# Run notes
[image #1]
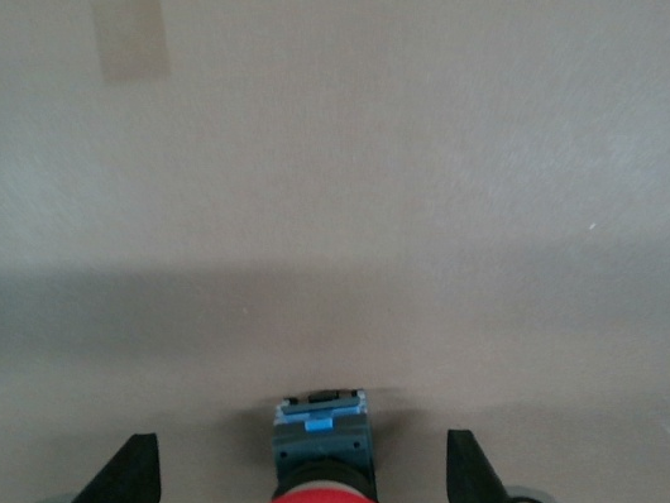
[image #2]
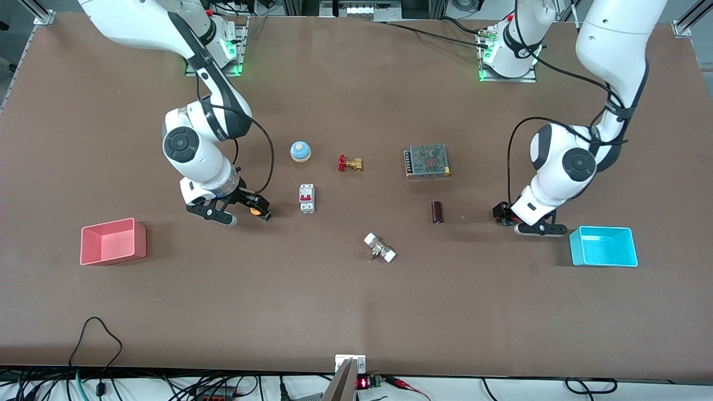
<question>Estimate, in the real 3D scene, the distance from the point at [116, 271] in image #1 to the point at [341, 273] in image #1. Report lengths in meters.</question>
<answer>The vector from the point at [116, 271] in image #1 to the point at [341, 273] in image #1 has a length of 0.08 m.</answer>
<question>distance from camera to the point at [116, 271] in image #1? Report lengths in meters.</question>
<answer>The point at [116, 271] in image #1 is at a depth of 0.17 m.</answer>
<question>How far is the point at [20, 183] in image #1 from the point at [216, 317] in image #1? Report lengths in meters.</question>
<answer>As the crow flies, the point at [20, 183] in image #1 to the point at [216, 317] in image #1 is 0.08 m.</answer>
